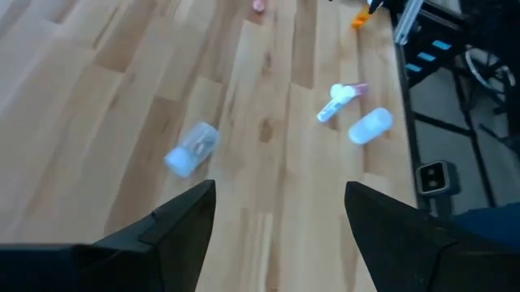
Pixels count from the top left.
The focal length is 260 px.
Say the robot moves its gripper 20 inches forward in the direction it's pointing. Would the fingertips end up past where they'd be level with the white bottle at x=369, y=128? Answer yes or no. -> yes
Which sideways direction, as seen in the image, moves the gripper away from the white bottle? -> left
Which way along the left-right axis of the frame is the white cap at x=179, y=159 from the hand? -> left
